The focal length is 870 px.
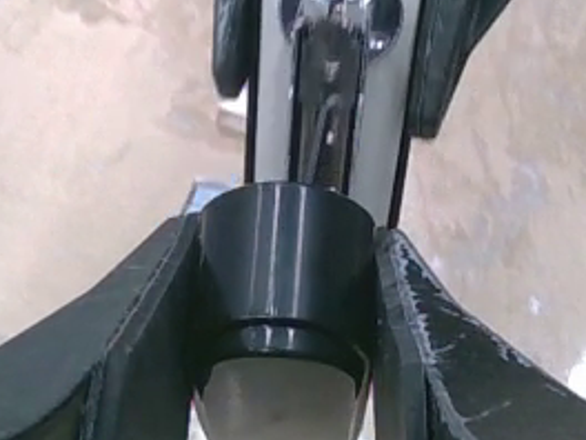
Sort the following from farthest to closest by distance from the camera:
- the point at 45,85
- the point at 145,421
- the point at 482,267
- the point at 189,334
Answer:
the point at 45,85 > the point at 482,267 > the point at 189,334 > the point at 145,421

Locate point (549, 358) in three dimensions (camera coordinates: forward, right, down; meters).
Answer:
(0.430, 0.126, 0.067)

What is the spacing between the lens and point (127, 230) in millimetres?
481

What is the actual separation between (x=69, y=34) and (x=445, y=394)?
52.7cm

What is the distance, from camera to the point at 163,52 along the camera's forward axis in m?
0.553

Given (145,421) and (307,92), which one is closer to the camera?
(145,421)

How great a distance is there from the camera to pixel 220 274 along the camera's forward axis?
124mm

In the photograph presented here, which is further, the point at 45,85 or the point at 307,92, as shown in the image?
the point at 45,85

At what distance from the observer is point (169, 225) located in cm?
14.6

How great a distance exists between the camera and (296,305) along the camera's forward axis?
0.118 metres

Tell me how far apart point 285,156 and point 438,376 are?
0.333 ft

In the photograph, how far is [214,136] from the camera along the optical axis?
514 millimetres

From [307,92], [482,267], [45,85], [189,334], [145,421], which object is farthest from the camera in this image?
[45,85]

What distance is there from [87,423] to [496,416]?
0.119 feet

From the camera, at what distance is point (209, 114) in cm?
52.4

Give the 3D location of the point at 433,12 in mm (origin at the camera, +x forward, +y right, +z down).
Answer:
(182, 30, -45)

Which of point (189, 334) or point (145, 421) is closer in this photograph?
point (145, 421)

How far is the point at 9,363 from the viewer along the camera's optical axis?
0.298ft

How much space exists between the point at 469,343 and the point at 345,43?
0.093 metres

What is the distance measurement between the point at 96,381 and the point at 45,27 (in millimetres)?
524

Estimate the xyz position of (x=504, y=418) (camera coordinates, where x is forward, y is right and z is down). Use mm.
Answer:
(75, 18, 17)

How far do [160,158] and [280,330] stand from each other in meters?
0.400

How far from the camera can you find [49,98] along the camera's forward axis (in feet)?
1.757
